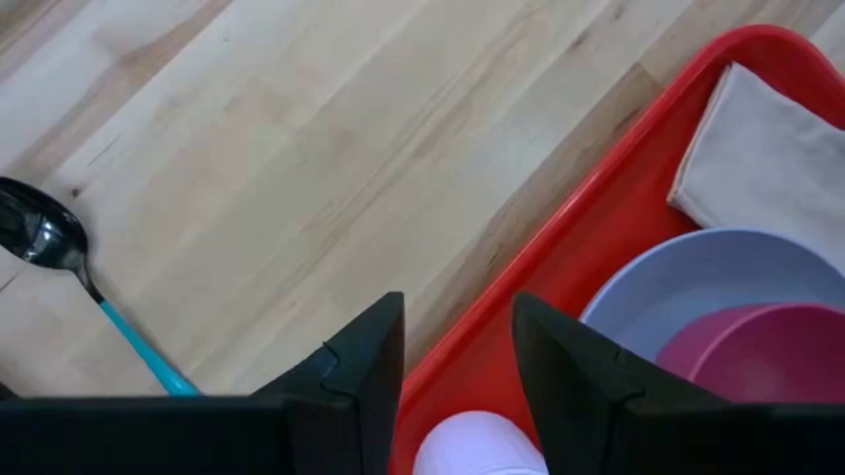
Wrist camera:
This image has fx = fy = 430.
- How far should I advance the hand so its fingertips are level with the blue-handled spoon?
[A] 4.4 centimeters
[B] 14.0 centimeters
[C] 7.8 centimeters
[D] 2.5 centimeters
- B
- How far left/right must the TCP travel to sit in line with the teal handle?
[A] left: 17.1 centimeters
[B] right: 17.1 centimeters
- A
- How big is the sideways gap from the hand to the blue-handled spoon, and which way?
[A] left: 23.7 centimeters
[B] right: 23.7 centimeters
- A
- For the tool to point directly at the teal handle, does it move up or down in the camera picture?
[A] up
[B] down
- B
